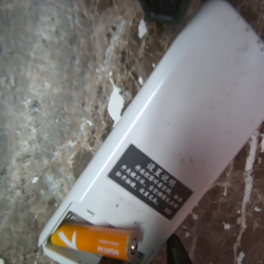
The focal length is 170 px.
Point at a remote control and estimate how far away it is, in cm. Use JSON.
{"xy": [191, 108], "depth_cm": 7.2}
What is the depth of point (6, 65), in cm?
7.6
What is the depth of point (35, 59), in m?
0.077
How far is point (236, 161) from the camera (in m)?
0.104
